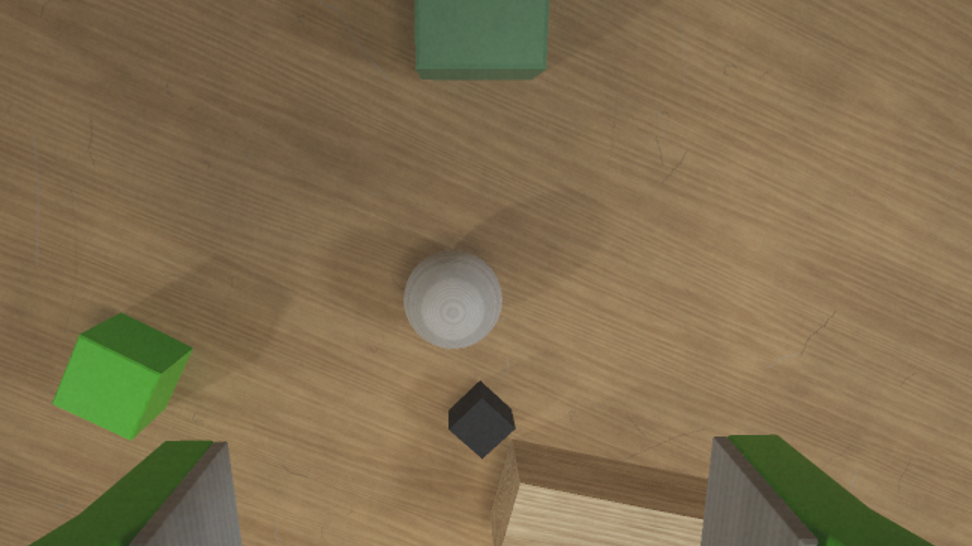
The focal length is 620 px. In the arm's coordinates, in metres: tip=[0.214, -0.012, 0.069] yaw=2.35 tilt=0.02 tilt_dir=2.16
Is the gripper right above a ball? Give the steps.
Ball: pixel (452, 299)
Going straight down, the gripper lands at: (460, 305)
Offset right in the picture ~ -0.004 m
Offset up in the picture ~ 0.002 m
Picture right, in the arm's axes = (cos(yaw), sin(yaw)) = (cos(2.35), sin(2.35)) = (-0.703, 0.711)
Picture up, in the arm's axes = (-sin(yaw), cos(yaw)) = (-0.711, -0.703)
Move = offset right * picture right + offset up * picture up = -0.004 * (-0.703, 0.711) + 0.002 * (-0.711, -0.703) = (0.001, -0.004) m
New position = tip + move = (0.214, -0.012) + (0.001, -0.004) = (0.215, -0.016) m
Distance to move = sqrt(0.001**2 + (-0.004)**2) = 0.004 m
Lined up (within 0.02 m)? 0.004 < 0.02, so yes
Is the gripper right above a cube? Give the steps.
Cube: pixel (480, 420)
Going straight down, the gripper lands at: (460, 305)
Offset right in the picture ~ 0.007 m
Offset up in the picture ~ -0.057 m
Picture right, in the arm's axes = (cos(yaw), sin(yaw)) = (cos(2.35), sin(2.35)) = (-0.703, 0.711)
Picture up, in the arm's axes = (-sin(yaw), cos(yaw)) = (-0.711, -0.703)
Move = offset right * picture right + offset up * picture up = 0.007 * (-0.703, 0.711) + (-0.057) * (-0.711, -0.703) = (0.036, 0.045) m
New position = tip + move = (0.214, -0.012) + (0.036, 0.045) = (0.250, 0.033) m
Distance to move = sqrt(0.036**2 + 0.045**2) = 0.058 m
Lined up (within 0.02 m)? 0.058 >= 0.02, so no
